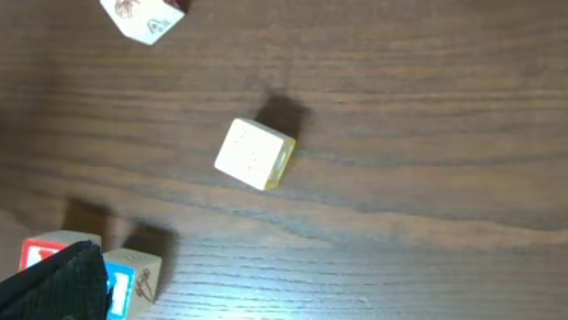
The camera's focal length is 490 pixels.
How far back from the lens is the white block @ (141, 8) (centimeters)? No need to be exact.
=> about 28cm
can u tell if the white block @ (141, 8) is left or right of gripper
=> left
